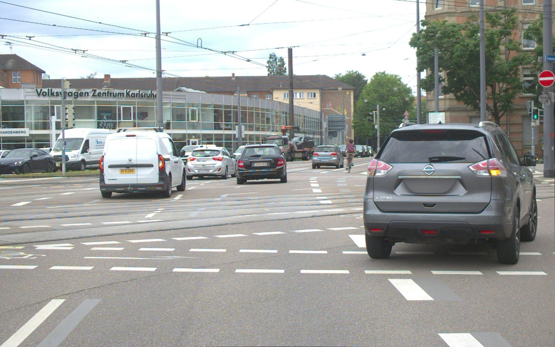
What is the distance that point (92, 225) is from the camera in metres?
16.6

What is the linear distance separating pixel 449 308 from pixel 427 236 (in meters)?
2.05

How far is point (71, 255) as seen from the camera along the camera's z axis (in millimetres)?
12424

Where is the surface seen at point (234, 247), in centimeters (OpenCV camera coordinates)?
(-56, 104, 1350)

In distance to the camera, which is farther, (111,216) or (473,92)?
(473,92)

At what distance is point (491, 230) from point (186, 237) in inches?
209

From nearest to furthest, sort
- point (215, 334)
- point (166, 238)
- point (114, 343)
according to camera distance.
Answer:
point (114, 343) → point (215, 334) → point (166, 238)

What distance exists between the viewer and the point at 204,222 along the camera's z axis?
1680 cm

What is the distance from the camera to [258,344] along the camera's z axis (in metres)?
7.30

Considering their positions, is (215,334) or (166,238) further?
(166,238)

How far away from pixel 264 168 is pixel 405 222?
891 inches

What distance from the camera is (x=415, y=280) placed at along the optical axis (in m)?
10.6

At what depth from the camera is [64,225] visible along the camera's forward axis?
54.1 ft

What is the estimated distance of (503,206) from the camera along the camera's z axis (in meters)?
10.9

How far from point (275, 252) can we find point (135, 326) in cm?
515

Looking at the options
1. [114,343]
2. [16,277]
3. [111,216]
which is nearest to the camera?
[114,343]

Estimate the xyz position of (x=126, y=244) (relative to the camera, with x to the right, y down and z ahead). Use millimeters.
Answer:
(-2045, 1012, 13585)

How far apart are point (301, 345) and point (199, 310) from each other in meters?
1.66

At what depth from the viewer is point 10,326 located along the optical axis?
7.90 meters

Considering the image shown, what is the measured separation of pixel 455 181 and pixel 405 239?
877mm

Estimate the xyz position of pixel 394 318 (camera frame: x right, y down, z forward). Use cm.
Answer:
(100, 125, 835)

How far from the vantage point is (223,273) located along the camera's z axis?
11052 mm
